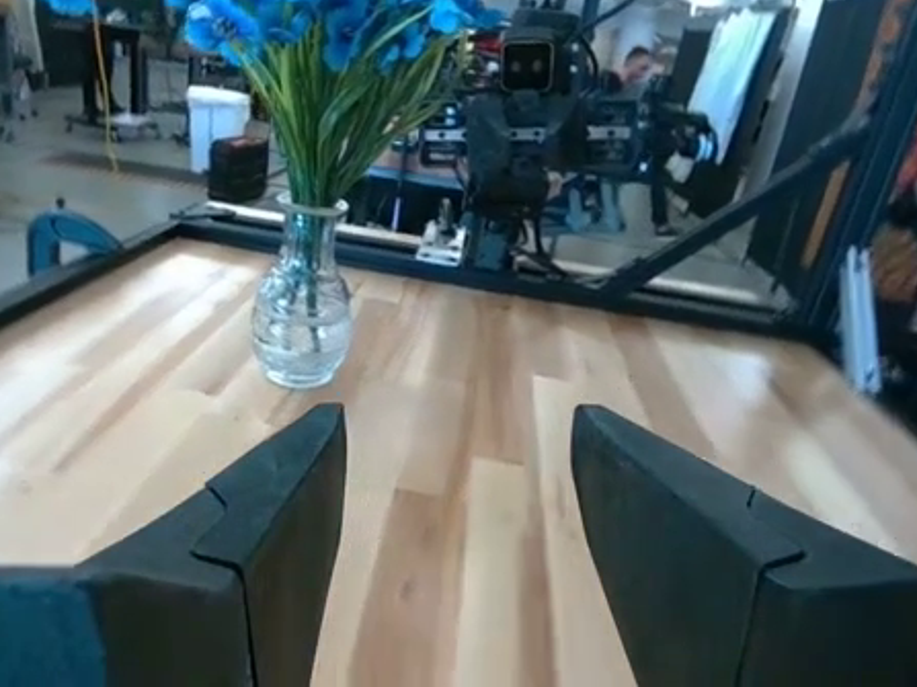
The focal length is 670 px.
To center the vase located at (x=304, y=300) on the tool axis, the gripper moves 8 centimetres left and 8 centimetres down.
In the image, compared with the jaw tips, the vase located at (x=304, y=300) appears higher.
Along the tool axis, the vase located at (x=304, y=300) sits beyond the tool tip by 33 centimetres.
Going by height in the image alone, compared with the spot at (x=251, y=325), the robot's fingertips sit lower.
